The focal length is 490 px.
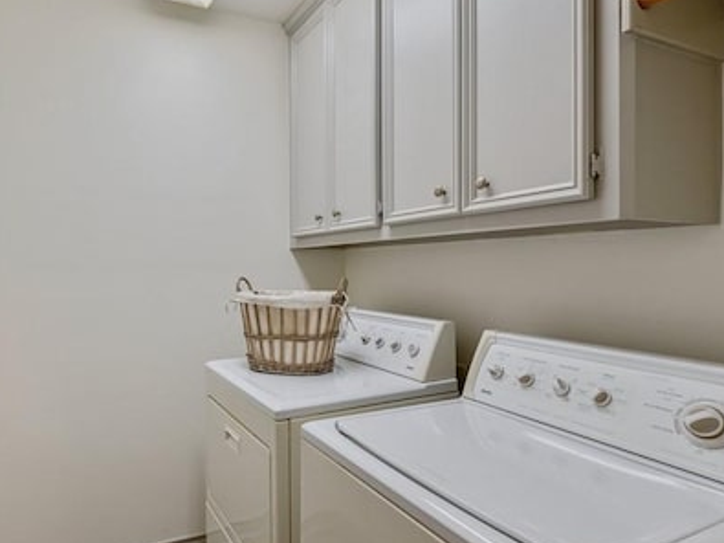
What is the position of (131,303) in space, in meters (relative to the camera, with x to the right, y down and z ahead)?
(-0.99, 0.14, 1.93)

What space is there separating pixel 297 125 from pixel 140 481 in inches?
68.1

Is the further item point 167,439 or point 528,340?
point 167,439

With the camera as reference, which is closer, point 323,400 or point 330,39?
point 323,400

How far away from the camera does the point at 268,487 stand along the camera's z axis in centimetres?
127

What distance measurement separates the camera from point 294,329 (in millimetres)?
1574

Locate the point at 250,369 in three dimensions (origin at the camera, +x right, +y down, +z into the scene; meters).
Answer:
(-0.40, 0.34, 1.65)

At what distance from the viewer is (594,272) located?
57.8 inches

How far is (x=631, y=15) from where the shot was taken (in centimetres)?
105

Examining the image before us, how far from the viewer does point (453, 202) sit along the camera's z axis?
4.71 ft

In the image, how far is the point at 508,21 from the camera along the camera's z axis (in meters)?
1.26

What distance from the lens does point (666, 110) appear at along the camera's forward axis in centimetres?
114

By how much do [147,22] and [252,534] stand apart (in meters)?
2.02

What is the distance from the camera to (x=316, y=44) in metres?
2.09

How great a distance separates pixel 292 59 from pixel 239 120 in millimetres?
403

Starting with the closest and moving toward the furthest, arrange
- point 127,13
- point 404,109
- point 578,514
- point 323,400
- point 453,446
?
1. point 578,514
2. point 453,446
3. point 323,400
4. point 404,109
5. point 127,13

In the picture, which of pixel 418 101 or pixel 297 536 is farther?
pixel 418 101

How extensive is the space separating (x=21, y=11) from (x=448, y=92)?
1.67 metres

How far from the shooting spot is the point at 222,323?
7.08 feet

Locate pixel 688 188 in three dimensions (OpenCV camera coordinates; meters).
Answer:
(0.67, -0.18, 1.18)

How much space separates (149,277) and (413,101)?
4.18ft

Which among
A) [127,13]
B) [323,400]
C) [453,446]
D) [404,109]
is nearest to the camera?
[453,446]

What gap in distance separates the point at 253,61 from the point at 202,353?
4.54 feet
